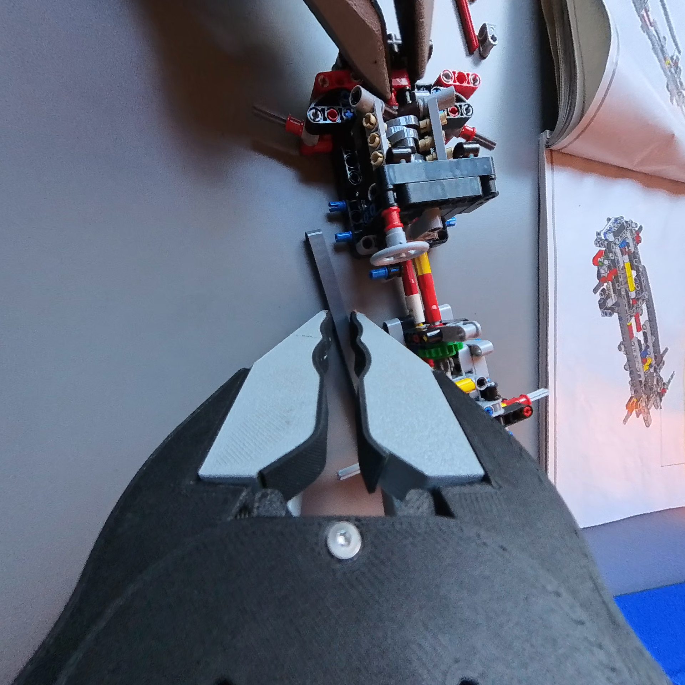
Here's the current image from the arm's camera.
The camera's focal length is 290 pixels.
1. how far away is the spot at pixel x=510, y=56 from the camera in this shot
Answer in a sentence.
The camera is separated from the spot at pixel x=510, y=56 by 19 cm.
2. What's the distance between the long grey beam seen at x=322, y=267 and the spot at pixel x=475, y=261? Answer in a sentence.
The vector from the long grey beam seen at x=322, y=267 to the spot at pixel x=475, y=261 has a length of 10 cm.
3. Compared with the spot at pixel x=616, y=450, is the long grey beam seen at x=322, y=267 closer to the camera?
yep
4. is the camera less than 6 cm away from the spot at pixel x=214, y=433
nope
